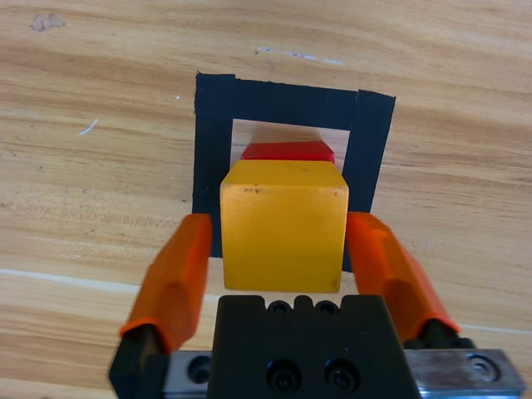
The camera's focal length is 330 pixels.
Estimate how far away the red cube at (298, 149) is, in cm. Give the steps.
True size ~ 4.2 cm
Edge pixels: (247, 148), (332, 151)
Apparent size = sqrt((332 - 247)**2 + (151 - 148)**2) = 85 px
Distance = focal length * true size / apparent size = 330 * 4.2 / 85 = 16.3 cm
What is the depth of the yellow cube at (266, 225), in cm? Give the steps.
True size ~ 3.9 cm
Edge pixels: (221, 224), (345, 227)
Apparent size = sqrt((345 - 221)**2 + (227 - 224)**2) = 124 px
Distance = focal length * true size / apparent size = 330 * 3.9 / 124 = 10.4 cm
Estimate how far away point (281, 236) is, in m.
0.104
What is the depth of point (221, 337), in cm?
7.1
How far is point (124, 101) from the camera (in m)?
0.171
